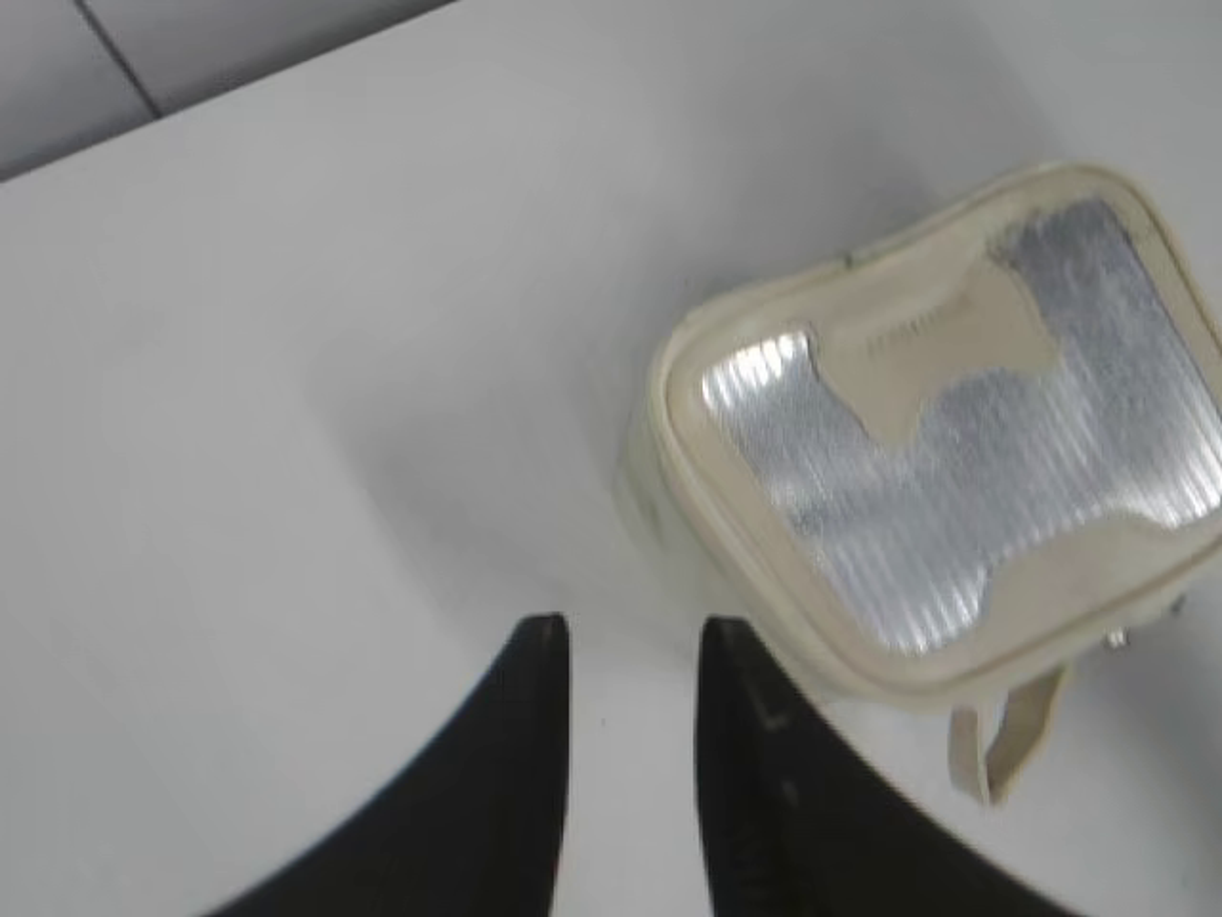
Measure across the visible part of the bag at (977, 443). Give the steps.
True size ≈ 14.7 cm
Edges: (791, 277), (1165, 610)
Size in pixels = √((1165 − 791)² + (610 − 277)²) = 501 px
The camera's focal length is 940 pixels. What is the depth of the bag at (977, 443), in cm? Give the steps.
Distance = focal length × true size ÷ size in pixels = 940 × 14.7 ÷ 501 = 27.6 cm
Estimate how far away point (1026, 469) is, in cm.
28.3
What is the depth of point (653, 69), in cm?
48.1
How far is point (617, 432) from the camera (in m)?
0.42
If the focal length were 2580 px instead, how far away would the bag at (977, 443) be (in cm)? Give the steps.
Distance = focal length × true size ÷ size in pixels = 2580 × 14.7 ÷ 501 = 75.7 cm
